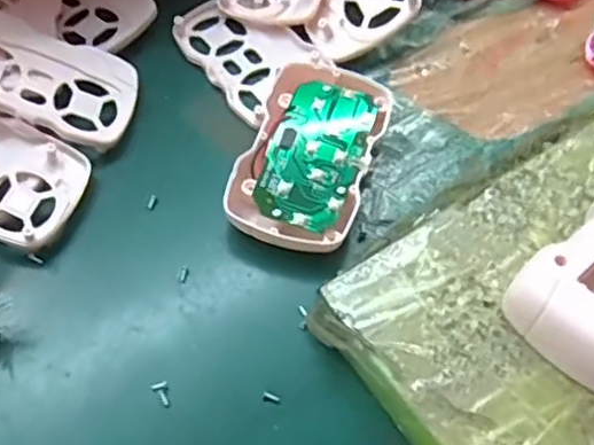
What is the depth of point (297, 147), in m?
0.29
